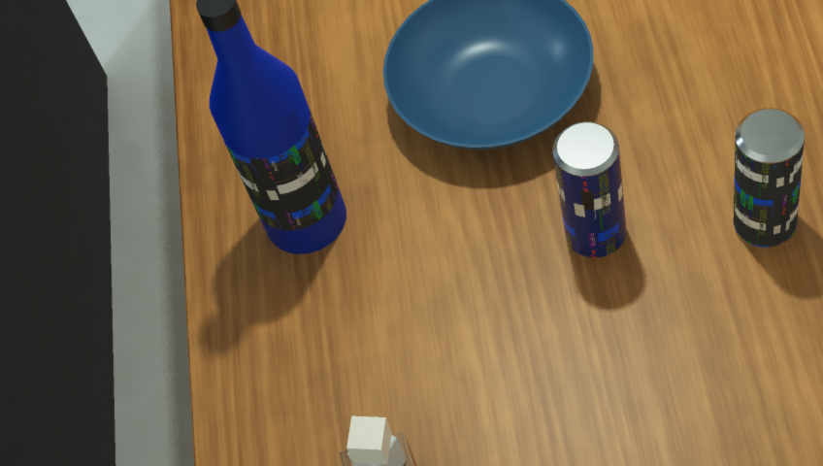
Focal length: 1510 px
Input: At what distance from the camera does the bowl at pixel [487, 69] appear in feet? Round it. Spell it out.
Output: Five feet
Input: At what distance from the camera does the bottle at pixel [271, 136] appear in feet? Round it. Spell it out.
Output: Four feet
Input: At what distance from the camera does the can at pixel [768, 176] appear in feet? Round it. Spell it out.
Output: Four feet
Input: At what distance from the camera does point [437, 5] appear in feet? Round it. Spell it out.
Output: Five feet
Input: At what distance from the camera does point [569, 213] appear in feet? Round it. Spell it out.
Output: Four feet
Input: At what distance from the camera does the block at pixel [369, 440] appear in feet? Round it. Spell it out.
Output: Four feet
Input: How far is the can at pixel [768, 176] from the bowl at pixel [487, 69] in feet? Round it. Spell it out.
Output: One foot
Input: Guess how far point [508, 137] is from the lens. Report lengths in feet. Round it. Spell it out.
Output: Five feet
